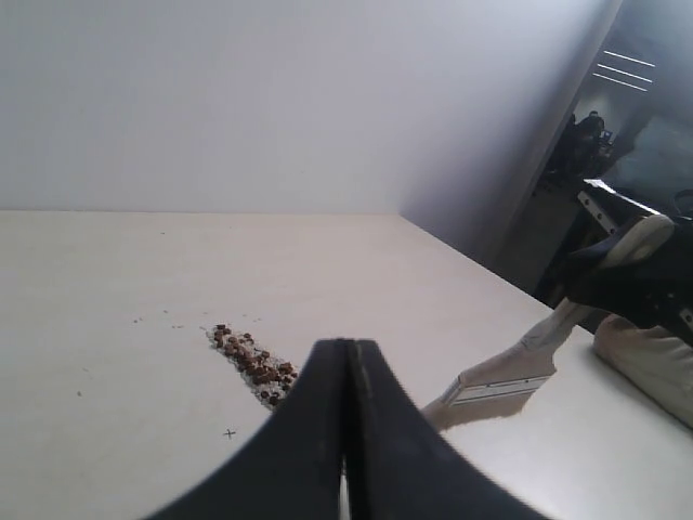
pixel (658, 157) range from camera: 133.6 cm.
camera range to pixel (79, 377): 41.3 cm.
depth of pixel (512, 288): 95.6 cm.
true distance pixel (79, 377) to pixel (165, 89): 38.6 cm.
est. distance pixel (587, 399) to pixel (629, 57): 103.0 cm.
lens-to-pixel (165, 89) distance: 66.6 cm.
greater camera distance (pixel (629, 57), pixel (249, 237)): Pixel (629, 57).
